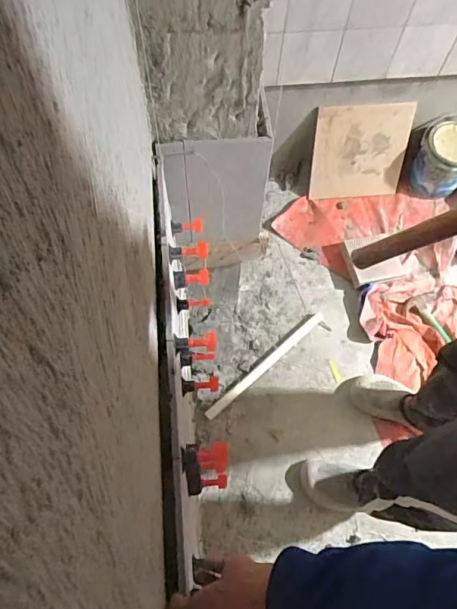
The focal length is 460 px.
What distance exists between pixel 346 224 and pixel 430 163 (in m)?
0.317

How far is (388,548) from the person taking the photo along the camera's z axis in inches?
14.54

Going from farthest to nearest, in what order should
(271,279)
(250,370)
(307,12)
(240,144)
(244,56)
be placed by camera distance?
1. (271,279)
2. (250,370)
3. (307,12)
4. (240,144)
5. (244,56)

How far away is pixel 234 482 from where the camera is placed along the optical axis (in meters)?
1.207

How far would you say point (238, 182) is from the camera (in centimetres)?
86.4

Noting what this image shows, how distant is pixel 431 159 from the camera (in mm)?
1447

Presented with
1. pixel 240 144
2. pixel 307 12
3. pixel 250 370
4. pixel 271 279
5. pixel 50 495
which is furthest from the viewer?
pixel 271 279

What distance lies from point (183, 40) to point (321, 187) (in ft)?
3.329

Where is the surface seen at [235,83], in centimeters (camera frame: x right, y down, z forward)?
(1.0, -32.5, 67.6)

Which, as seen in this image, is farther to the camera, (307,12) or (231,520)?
(231,520)

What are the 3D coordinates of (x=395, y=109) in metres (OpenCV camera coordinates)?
(0.507, -0.594, 1.396)

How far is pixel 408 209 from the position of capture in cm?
157.7

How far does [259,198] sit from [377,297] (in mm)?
654

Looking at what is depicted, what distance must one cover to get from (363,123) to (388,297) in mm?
541

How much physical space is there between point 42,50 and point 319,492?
1207 millimetres

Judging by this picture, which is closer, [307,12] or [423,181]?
[307,12]

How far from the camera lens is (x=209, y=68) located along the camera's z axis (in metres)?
0.650

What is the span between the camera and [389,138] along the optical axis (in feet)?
4.791

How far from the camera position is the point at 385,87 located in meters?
1.310

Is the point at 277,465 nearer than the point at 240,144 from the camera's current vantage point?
No

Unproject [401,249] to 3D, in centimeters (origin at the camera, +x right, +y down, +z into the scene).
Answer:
(22.7, -7.2, 60.3)

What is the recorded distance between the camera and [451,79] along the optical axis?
130.3cm

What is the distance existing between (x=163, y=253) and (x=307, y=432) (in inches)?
31.27
